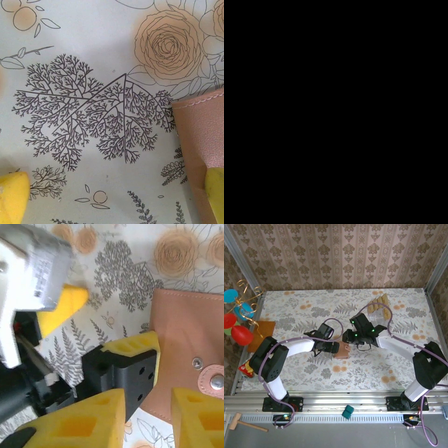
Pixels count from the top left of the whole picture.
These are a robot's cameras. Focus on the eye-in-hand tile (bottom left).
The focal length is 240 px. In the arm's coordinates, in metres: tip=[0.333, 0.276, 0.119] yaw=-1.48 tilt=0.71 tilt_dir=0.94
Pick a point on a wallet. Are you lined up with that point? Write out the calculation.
Wallet: at (195, 327)
Going straight down, the gripper lands at: (217, 358)
Gap right in the image: about -0.016 m
Gap up in the image: about 0.022 m
Image right, in the arm's axes = (cos(yaw), sin(yaw)) = (cos(-1.48), sin(-1.48)) = (0.091, -0.996)
Image up, in the arm's axes = (-sin(yaw), cos(yaw)) = (0.996, 0.091)
Move = gap right * image right + gap up * image up = -0.016 * (0.091, -0.996) + 0.022 * (0.996, 0.091) = (0.020, 0.018) m
Target = tip + move = (0.333, 0.276) + (0.020, 0.018) = (0.353, 0.294) m
Length of the move = sqrt(0.020^2 + 0.018^2) = 0.027 m
Lined up (within 0.02 m)? 0.027 >= 0.02, so no
